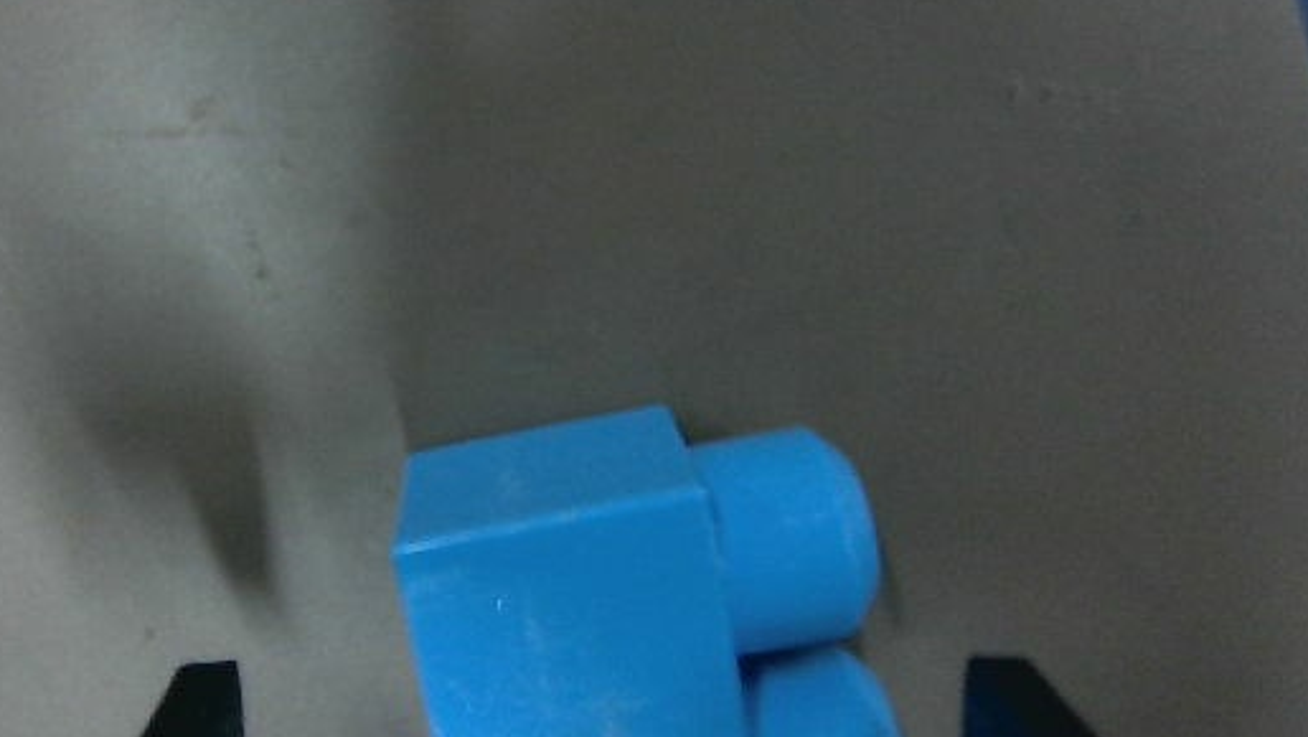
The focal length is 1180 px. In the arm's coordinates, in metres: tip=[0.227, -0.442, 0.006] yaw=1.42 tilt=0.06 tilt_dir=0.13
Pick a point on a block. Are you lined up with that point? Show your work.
Block: at (613, 628)
Where the gripper would land: (608, 676)
Offset right in the image ≈ 0.000 m
Offset up in the image ≈ 0.016 m
Image right, in the arm's axes = (cos(yaw), sin(yaw)) = (cos(1.42), sin(1.42)) = (0.150, 0.989)
Image up, in the arm's axes = (-sin(yaw), cos(yaw)) = (-0.989, 0.150)
Move = offset right · image right + offset up · image up = 0.000 · (0.150, 0.989) + 0.016 · (-0.989, 0.150) = (-0.016, 0.002) m
Goal = tip + move = (0.227, -0.442) + (-0.016, 0.002) = (0.211, -0.440) m
Length of the move = √((-0.016)² + 0.002²) = 0.016 m
Lined up (within 0.02 m)? 0.016 < 0.02, so yes
